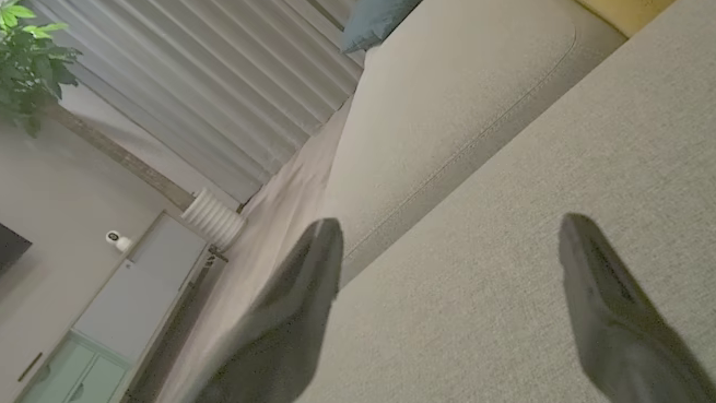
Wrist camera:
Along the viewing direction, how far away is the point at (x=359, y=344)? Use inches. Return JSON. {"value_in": 16.5}
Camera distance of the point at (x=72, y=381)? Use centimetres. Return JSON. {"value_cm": 242.1}
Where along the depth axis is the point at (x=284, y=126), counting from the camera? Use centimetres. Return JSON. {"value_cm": 421.9}
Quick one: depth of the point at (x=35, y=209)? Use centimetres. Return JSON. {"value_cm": 323.0}
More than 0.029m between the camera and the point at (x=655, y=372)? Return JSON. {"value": true}
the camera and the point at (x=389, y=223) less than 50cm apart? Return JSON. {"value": false}
